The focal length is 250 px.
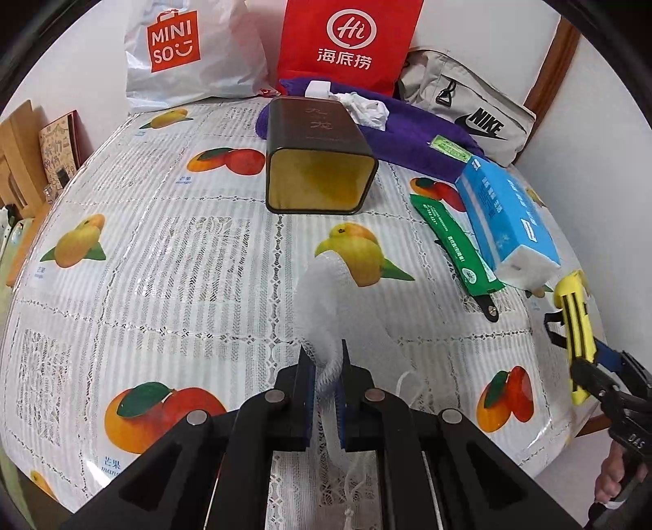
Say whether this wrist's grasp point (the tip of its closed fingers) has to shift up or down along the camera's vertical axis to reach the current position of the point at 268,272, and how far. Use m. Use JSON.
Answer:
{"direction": "up", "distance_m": 0.042}

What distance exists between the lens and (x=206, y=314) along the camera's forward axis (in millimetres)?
141

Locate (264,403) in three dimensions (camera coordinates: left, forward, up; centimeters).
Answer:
(1.9, 7.4, -3.9)

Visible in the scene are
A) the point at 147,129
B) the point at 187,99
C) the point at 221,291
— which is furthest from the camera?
the point at 187,99

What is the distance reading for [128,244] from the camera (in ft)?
0.50

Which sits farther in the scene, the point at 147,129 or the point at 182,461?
the point at 147,129

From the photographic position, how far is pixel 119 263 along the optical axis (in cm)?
14.4

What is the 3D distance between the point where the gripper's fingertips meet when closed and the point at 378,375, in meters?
0.04

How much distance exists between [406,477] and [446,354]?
0.13 meters

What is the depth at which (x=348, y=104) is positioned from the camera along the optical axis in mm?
252

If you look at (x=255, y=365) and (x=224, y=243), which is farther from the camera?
(x=224, y=243)

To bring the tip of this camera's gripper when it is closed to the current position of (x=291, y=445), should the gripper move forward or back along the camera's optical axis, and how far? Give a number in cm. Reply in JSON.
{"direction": "back", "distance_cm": 6.8}

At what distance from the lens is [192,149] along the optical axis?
227 millimetres

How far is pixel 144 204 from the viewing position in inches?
6.96

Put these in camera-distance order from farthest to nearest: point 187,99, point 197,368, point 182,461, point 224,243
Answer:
point 187,99, point 224,243, point 197,368, point 182,461

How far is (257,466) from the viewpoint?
4.9cm

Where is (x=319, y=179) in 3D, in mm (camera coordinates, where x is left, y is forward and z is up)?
(2, 174, 77)

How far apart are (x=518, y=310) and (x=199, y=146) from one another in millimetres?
389

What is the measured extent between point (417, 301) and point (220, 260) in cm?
14.4

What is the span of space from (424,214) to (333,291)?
158 millimetres

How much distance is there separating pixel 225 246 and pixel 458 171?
29.8 centimetres

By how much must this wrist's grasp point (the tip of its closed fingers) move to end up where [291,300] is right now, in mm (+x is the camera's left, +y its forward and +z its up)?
(19, 27, 24)

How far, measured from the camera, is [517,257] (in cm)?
17.8

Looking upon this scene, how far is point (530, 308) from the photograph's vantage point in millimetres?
202

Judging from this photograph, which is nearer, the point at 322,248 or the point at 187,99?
the point at 322,248

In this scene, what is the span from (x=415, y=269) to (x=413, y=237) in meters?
0.04

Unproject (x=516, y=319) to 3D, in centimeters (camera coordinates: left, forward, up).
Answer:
(-19.0, 18.9, -3.5)
